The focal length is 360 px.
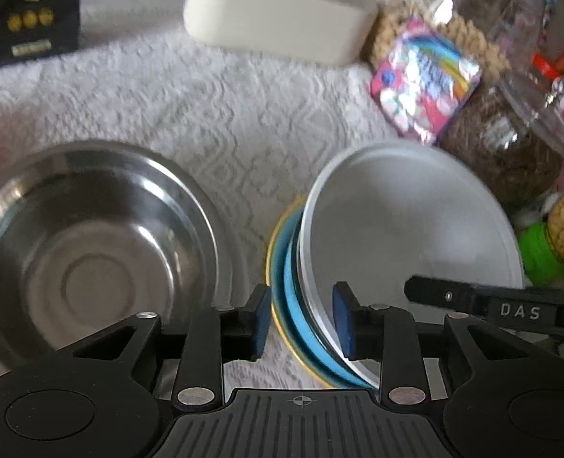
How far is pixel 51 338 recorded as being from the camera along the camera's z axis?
0.20 metres

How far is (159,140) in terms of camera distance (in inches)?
12.35

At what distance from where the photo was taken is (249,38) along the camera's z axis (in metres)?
0.40

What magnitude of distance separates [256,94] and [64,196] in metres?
0.24

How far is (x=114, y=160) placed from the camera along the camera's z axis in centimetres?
22.2

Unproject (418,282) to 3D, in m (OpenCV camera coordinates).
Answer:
(0.080, 0.032, 0.198)

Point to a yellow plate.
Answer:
(274, 253)

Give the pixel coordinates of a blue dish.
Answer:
(294,316)

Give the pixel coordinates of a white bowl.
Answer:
[409,235]

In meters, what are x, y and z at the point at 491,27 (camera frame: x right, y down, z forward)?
(0.285, -0.273, 0.369)

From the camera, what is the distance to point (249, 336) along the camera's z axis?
9.9 cm

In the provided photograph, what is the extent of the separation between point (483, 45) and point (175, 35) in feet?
1.34

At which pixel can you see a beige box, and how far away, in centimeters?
(276, 19), 37.7 centimeters

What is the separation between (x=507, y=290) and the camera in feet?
0.51

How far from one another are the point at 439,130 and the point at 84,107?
1.331 feet

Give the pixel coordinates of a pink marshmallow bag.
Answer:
[424,76]

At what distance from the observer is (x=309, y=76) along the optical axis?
432 millimetres

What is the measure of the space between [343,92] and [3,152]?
15.75 inches

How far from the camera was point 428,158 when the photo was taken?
19.0 centimetres

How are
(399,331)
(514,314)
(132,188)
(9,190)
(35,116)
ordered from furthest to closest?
1. (35,116)
2. (132,188)
3. (9,190)
4. (514,314)
5. (399,331)

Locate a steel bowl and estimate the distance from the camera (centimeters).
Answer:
(84, 253), 23.2 centimeters

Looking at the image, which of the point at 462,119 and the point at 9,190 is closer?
the point at 9,190

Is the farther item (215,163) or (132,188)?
(215,163)
